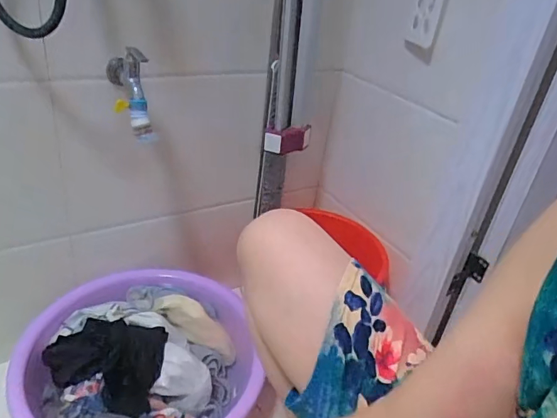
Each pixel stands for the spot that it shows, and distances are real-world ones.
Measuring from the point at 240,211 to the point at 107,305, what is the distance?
1.149 ft

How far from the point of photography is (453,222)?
815 mm

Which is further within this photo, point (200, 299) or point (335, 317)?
point (200, 299)

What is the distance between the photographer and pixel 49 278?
35.22 inches

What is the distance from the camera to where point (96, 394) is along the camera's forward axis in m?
0.724

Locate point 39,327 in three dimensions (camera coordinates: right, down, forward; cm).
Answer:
(-44.0, 21.8, 83.6)

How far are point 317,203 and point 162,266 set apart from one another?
41.2 cm

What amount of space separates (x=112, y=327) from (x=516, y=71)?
30.55 inches

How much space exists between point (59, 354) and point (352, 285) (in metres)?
0.555

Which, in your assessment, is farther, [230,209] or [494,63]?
[230,209]

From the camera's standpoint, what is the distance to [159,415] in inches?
28.05

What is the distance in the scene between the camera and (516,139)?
74.6cm

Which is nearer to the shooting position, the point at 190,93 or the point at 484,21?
the point at 484,21

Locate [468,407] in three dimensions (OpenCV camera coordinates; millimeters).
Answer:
(127, 132, 303)

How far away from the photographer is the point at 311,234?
21.60 inches

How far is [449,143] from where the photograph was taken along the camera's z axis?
0.772 meters

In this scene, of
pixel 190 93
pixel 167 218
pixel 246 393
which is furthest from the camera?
pixel 167 218

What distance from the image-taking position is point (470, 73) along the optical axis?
72.7 cm

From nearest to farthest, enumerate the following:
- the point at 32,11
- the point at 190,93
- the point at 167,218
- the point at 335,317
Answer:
the point at 335,317 → the point at 32,11 → the point at 190,93 → the point at 167,218

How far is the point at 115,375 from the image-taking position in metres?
0.746

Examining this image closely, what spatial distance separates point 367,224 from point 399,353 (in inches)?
20.16

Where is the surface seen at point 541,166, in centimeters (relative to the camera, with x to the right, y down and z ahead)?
(44.0, -7.0, 75.7)

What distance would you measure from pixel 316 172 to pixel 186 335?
478 millimetres
